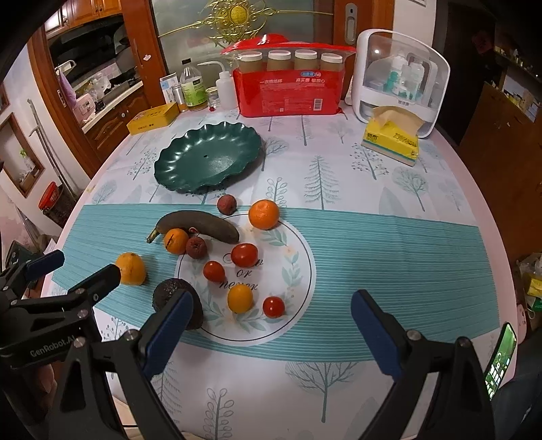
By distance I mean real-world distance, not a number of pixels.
Q1. I want to know how far the point at (x=217, y=266) is from the point at (x=118, y=125).
A1. ~163.8cm

Q2. Depth estimate for the point at (x=310, y=340), please.
A2. ~22.5cm

Q3. Please tell me the depth of the point at (x=164, y=243) as seen from the camera.
A3. ~28.0cm

Q4. Between the point at (x=428, y=107) and the point at (x=199, y=301), which is nearer the lens?
A4. The point at (x=199, y=301)

